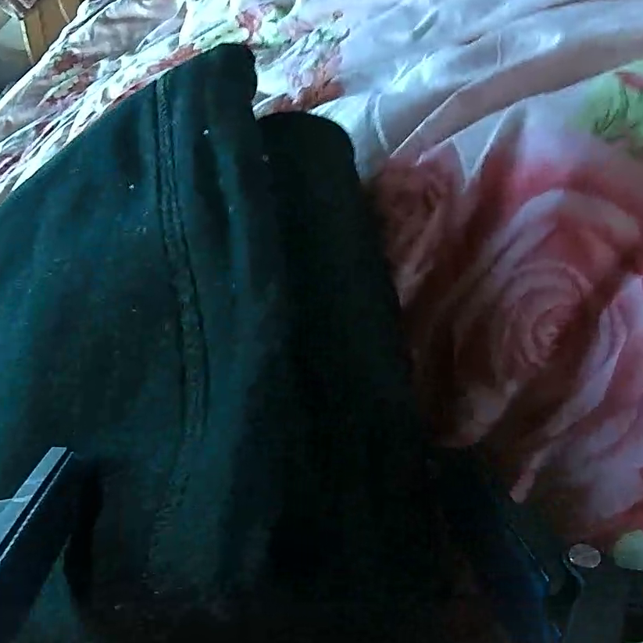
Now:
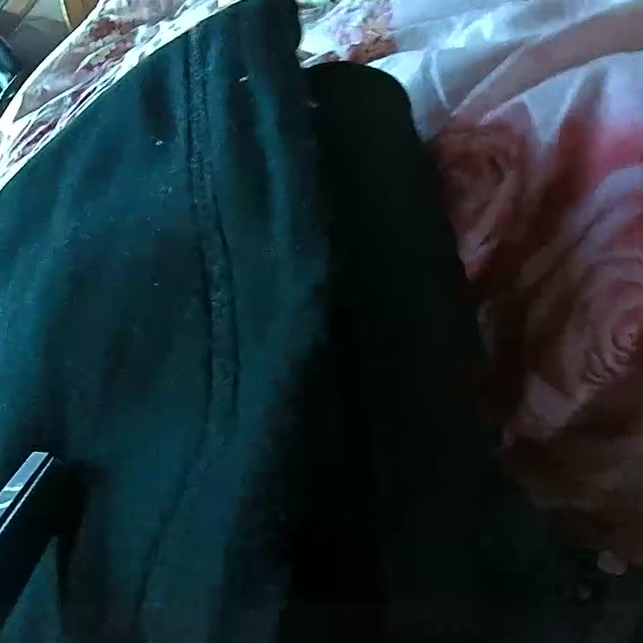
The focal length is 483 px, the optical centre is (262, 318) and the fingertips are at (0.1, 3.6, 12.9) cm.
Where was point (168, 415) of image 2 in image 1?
[151, 428]
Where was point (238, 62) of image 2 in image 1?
[202, 116]
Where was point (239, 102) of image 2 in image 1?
[203, 152]
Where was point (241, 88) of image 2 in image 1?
[205, 140]
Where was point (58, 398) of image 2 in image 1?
[46, 419]
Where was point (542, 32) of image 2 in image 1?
[475, 77]
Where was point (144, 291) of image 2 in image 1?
[123, 318]
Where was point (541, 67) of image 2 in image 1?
[471, 110]
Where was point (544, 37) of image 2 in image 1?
[476, 81]
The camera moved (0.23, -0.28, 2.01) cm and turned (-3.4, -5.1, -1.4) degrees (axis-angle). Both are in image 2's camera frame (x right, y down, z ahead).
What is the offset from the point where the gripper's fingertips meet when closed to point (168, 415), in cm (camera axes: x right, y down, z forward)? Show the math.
Match in image 1: (151, 428)
Lens distortion: small
Corrected for the turn = (151, 428) rotated by (3.4, 5.1, 1.4) degrees = (194, 395)
Parallax in x = 194 - 168 = 26 px
Pixels from centre = 194 - 262 = -68 px
Depth = (focal length * move right - pixels from centre * move ahead) / parallax = (483 * 0.23 - (-68) * 2.01) / 26 = (111.09 - (-136.68)) / 26 = 247.77 / 26 = 9.5 cm
Right of the camera = (x - centre x) * depth / focal length = (168 - 262) * 9.5 / 483 = -1.8 cm
Down from the camera = (y - centre y) * depth / focal length = (415 - 318) * 9.5 / 483 = 1.9 cm
Offset = (right, down, depth) - fingertips = (-1.8, 1.9, 9.5) - (0.1, 3.6, 12.9) = (-1.9, -1.7, -3.4) cm
If I closed now, would that point be between the fingertips? no
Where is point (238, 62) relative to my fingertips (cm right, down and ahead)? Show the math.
Match in image 1: (202, 116)
Lens distortion: too large to triangulate
Estimated depth ~ 11.9 cm
Right of the camera ~ -0.7 cm
Down from the camera ~ -7.0 cm
Offset = (right, down, depth) - fingertips = (-0.7, -7.0, 11.9) - (0.1, 3.6, 12.9) = (-0.8, -10.6, -1.0) cm
If I closed now, would that point be between the fingertips? no
